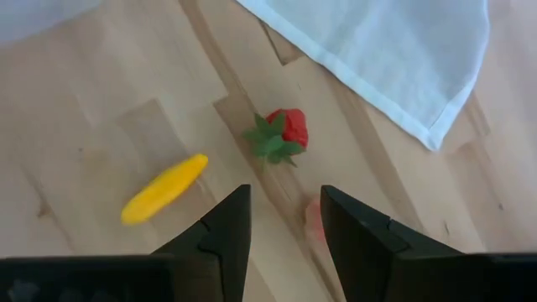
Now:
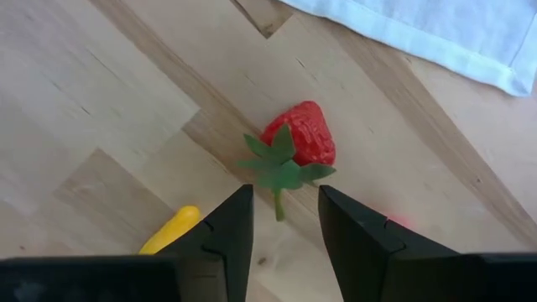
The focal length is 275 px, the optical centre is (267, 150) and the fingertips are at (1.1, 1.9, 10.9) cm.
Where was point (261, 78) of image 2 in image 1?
[272, 88]
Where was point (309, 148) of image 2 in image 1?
[293, 131]
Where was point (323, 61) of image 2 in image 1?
[313, 90]
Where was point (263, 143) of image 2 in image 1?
[265, 121]
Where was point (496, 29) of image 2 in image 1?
[422, 102]
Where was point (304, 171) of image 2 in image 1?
[286, 145]
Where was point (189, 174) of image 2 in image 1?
[208, 134]
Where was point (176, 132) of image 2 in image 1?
[209, 104]
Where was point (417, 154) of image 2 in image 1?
[360, 170]
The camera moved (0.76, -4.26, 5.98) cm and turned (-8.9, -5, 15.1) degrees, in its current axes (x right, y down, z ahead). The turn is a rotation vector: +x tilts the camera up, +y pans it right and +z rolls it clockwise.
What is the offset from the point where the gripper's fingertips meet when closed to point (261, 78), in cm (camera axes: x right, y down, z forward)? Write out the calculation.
Match in image 1: (272, 88)
Lens distortion: small
With the camera's turn undone = (272, 88) rotated by (8.9, 5, -15.1) degrees = (274, 39)
Disparity in y = 39 - 78 = -39 px
Pixels from centre = 39 - 150 = -111 px
Depth = (focal length * move down - pixels from centre * move ahead) / disparity = (275 * (-4.26) - (-111) * 5.98) / (-39) = (-1171.5 - (-663.78)) / (-39) = -507.72 / (-39) = 13.0 cm
Right of the camera = (x - centre x) * depth / focal length = (261 - 267) * 13.0 / 275 = -0.3 cm
Down from the camera = (y - centre y) * depth / focal length = (78 - 150) * 13.0 / 275 = -3.4 cm
Offset = (right, down, depth) - fingertips = (-0.3, -3.4, 13.0) - (1.1, 1.9, 10.9) = (-1.4, -5.3, 2.1) cm
Between the fingers? no
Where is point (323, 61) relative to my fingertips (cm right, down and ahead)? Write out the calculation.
Match in image 1: (313, 90)
Lens distortion: small
With the camera's turn undone = (313, 90) rotated by (8.9, 5, -15.1) degrees = (316, 28)
Disparity in y = 28 - 61 = -33 px
Pixels from centre = 28 - 150 = -122 px
Depth = (focal length * move down - pixels from centre * move ahead) / disparity = (275 * (-4.26) - (-122) * 5.98) / (-33) = (-1171.5 - (-729.56)) / (-33) = -441.94 / (-33) = 13.4 cm
Right of the camera = (x - centre x) * depth / focal length = (323 - 267) * 13.4 / 275 = 2.7 cm
Down from the camera = (y - centre y) * depth / focal length = (61 - 150) * 13.4 / 275 = -4.3 cm
Offset = (right, down, depth) - fingertips = (2.7, -4.3, 13.4) - (1.1, 1.9, 10.9) = (1.6, -6.2, 2.5) cm
Between the fingers? no
